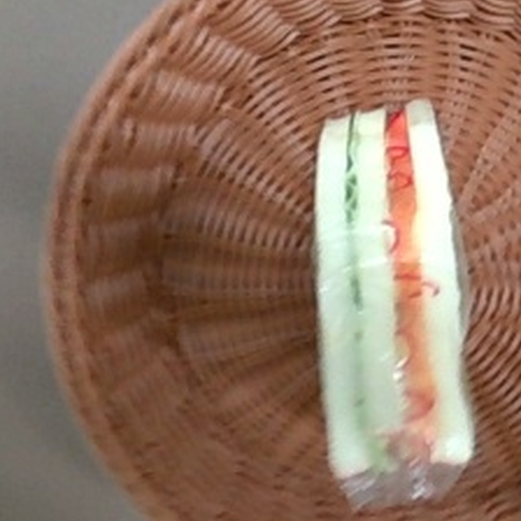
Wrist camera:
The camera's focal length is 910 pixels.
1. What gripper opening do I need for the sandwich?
5 cm
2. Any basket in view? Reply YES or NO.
YES
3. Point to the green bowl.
not visible
